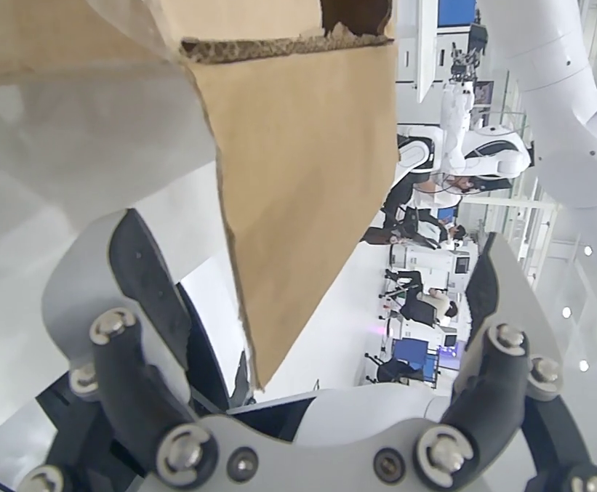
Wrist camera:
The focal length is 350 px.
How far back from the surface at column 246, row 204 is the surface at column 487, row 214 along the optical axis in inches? About 227.3 in further away.
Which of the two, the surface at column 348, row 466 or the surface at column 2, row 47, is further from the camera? The surface at column 2, row 47 is deeper.
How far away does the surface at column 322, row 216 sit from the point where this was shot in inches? The depth is 6.7 in.
